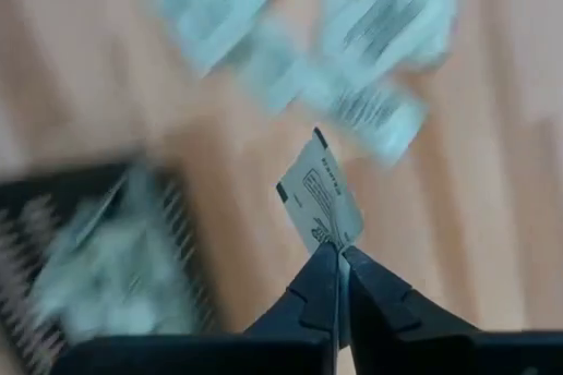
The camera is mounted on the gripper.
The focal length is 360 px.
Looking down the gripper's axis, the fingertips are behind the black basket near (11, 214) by 6.3cm.
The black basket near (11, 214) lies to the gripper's left.
